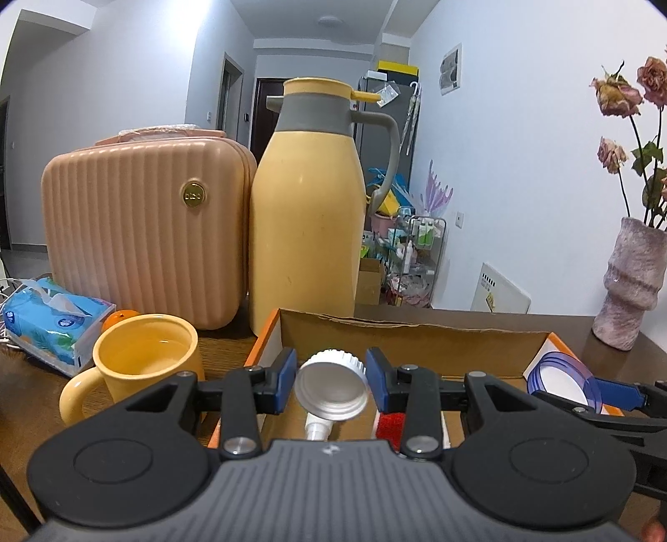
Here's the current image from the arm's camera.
<question>How far from the spot at (567, 283) is the spot at (530, 298)?
A. 0.04 m
B. 0.21 m
C. 0.10 m</question>
<answer>B</answer>
<question>Is the spot at (368, 294) out past 4 m from the camera?
A. Yes
B. No</question>
<answer>B</answer>
<question>Depth to the spot at (239, 131), please.
A. 3.64 m
B. 6.03 m</question>
<answer>A</answer>
<question>Say how far the spot at (368, 294) is from the spot at (409, 18).
A. 5.11 m
B. 17.78 m
C. 2.74 m
D. 9.53 m</question>
<answer>C</answer>
<question>Can you tell me whether the spot at (530, 298) or the spot at (239, 119) is closer to the camera?
A. the spot at (530, 298)
B. the spot at (239, 119)</question>
<answer>A</answer>
<question>Which is nearer in depth, the spot at (510, 46) or the spot at (567, 283)?
A. the spot at (567, 283)
B. the spot at (510, 46)</question>
<answer>A</answer>
<question>What's the range from the camera to the spot at (409, 18)?
A. 1.40 m
B. 2.22 m
C. 3.52 m</question>
<answer>B</answer>
<question>How far is the spot at (510, 46) from the spot at (239, 131)?
A. 2.00 m
B. 3.46 m</question>
<answer>B</answer>
